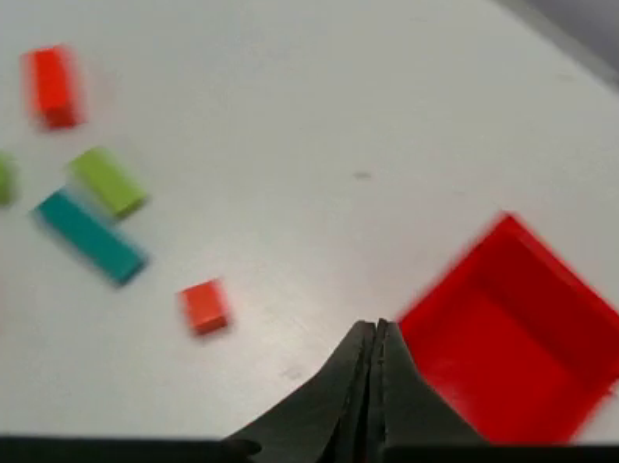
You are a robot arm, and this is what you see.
To crop this photo so the small red cube located at x=206, y=307 is cut out but the green bar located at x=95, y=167 stays in, which side should be trimmed: left or right?
right

Which way should the camera pan to push the small red cube located at x=206, y=307 further from the centre of the view, right or left?
right

If a level laser beam moves downward across the image from its top, which of the green bar or the small red cube located at x=206, y=307 does it cross first?
the green bar

